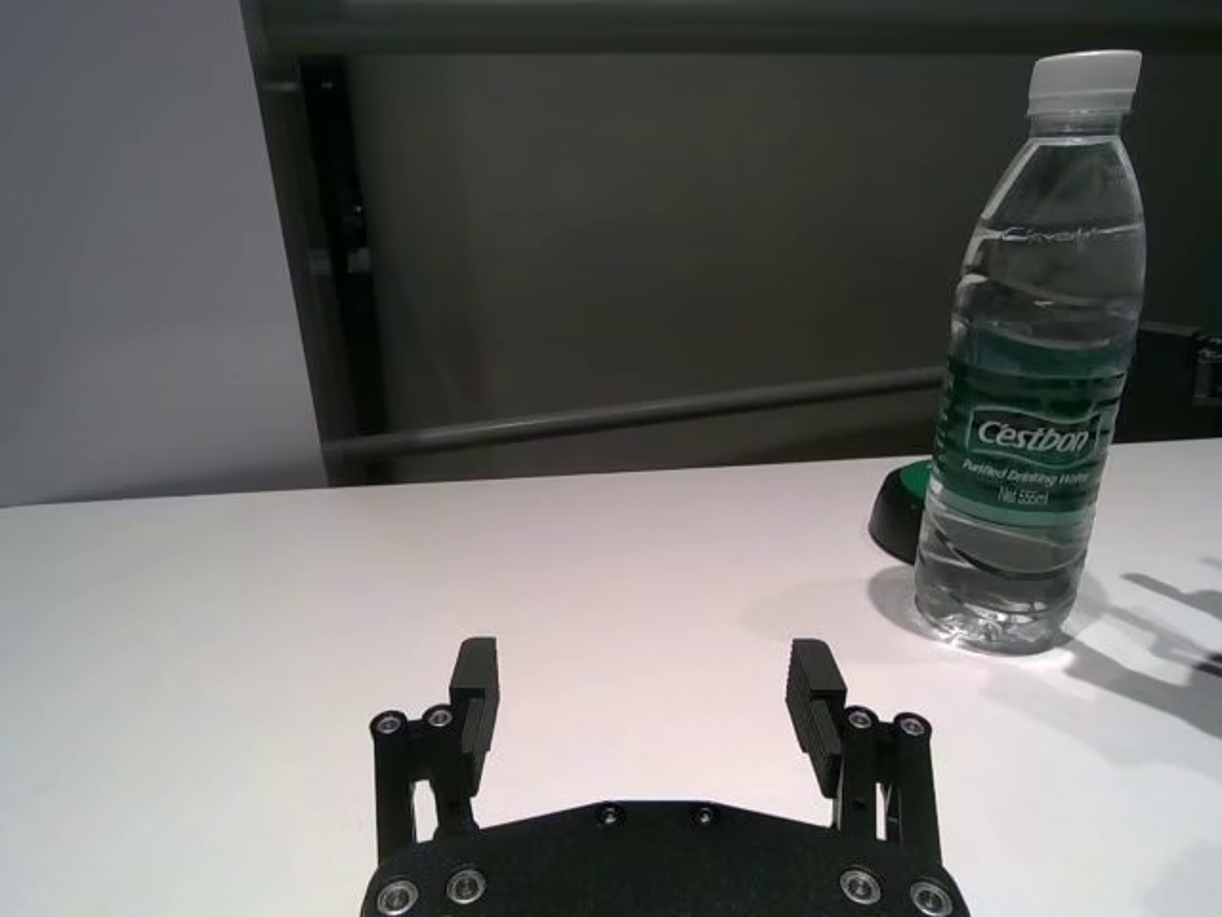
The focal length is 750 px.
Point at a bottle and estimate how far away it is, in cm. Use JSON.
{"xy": [1054, 262], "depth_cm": 25.6}
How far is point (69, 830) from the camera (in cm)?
24.0
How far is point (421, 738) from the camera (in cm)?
13.8
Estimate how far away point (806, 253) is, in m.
0.927
